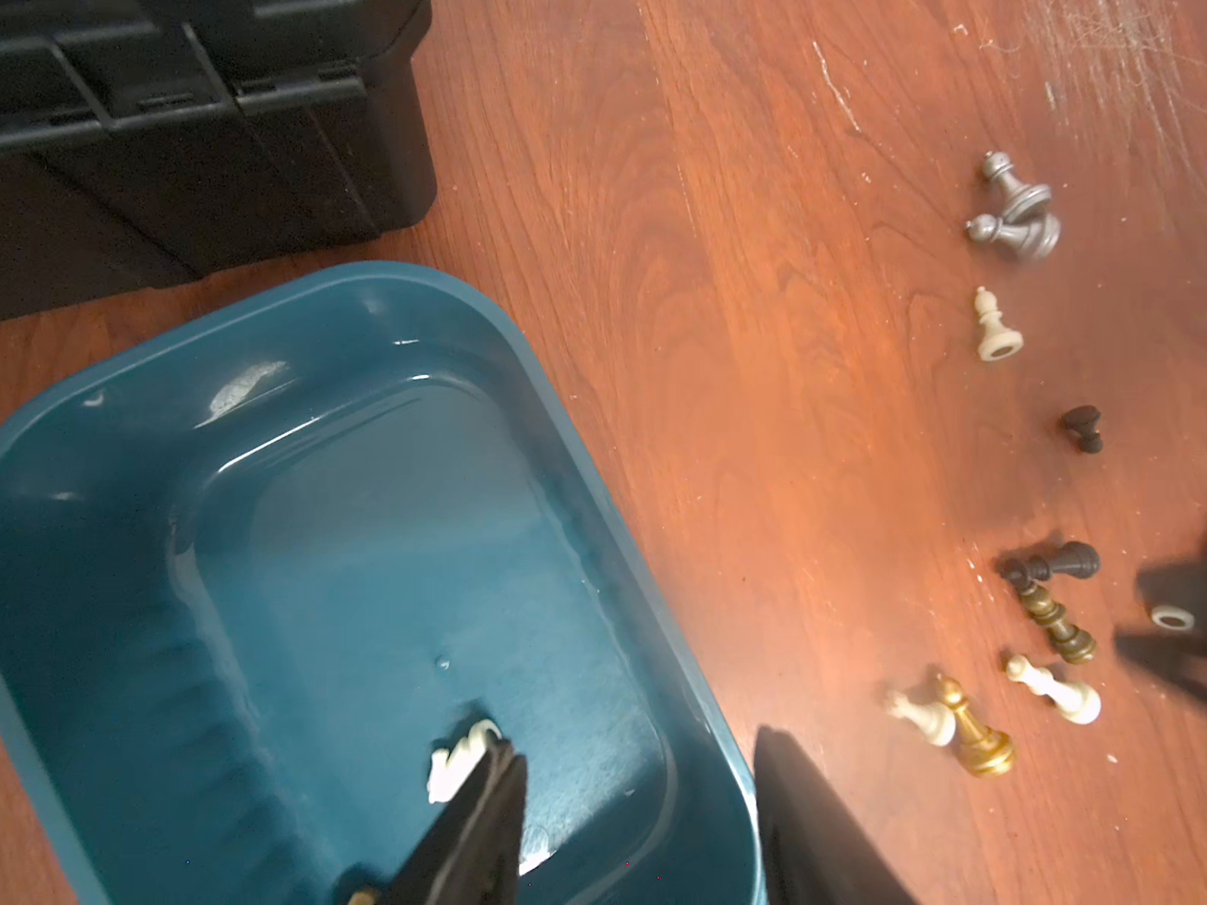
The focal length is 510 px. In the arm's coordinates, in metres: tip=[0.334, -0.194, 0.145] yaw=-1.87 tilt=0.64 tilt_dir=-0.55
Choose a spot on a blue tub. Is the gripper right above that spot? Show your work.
Blue tub: pixel (47, 546)
Where the gripper would land: (593, 630)
Offset right in the picture ≈ -0.168 m
Offset up in the picture ≈ 0.034 m
Picture right, in the arm's axes = (cos(yaw), sin(yaw)) = (cos(-1.87), sin(-1.87)) = (-0.295, -0.956)
Picture up, in the arm's axes = (-sin(yaw), cos(yaw)) = (0.956, -0.295)
Move = offset right × picture right + offset up × picture up = -0.168 × (-0.295, -0.956) + 0.034 × (0.956, -0.295) = (0.082, 0.151) m
New position = tip + move = (0.334, -0.194) + (0.082, 0.151) = (0.416, -0.043) m
Length of the move = √(0.082² + 0.151²) = 0.172 m
Lined up (within 0.02 m)? 0.172 ≥ 0.02, so no
